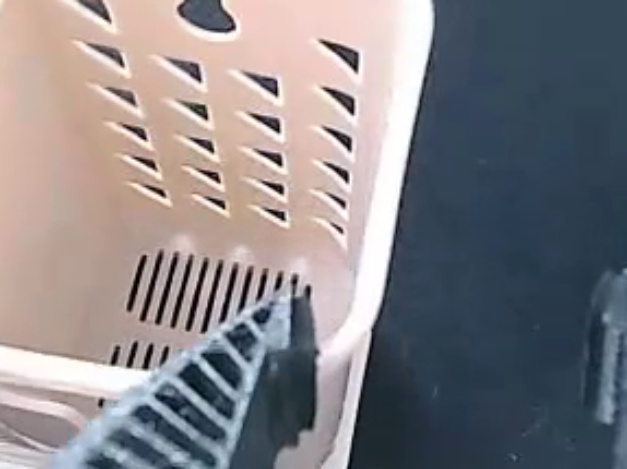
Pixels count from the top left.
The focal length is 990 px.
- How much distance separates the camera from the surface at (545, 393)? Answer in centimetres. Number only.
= 28.8
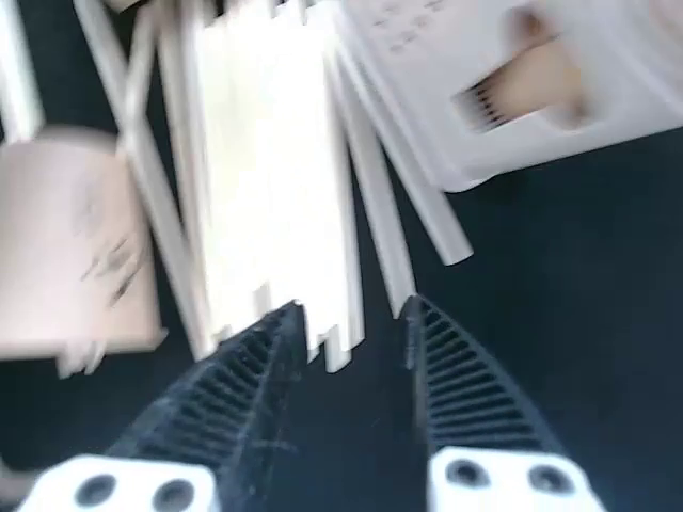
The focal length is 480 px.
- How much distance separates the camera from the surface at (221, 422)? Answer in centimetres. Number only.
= 9.2
